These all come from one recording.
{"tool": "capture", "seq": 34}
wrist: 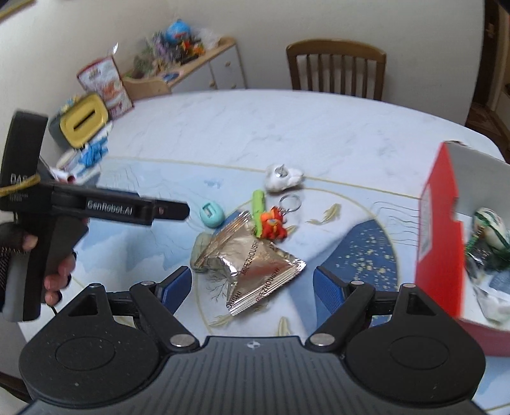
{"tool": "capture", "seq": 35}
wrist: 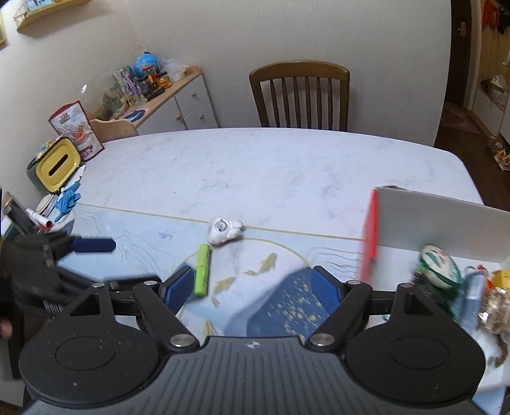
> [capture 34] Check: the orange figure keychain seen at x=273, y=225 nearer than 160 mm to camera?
no
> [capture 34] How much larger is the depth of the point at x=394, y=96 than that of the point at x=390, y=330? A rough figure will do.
911 mm
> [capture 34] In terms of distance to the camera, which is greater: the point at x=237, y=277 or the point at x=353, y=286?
the point at x=237, y=277
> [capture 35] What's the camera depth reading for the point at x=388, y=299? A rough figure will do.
79 mm
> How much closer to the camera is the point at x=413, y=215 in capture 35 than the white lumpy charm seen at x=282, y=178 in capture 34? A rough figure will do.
82 mm
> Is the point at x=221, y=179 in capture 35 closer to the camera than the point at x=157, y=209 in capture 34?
no
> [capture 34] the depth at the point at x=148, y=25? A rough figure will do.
833 mm
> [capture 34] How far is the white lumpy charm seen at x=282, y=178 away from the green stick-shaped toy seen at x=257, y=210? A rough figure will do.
61 mm
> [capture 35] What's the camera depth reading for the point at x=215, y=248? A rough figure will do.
370 mm
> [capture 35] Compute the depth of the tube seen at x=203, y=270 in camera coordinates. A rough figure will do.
331 mm
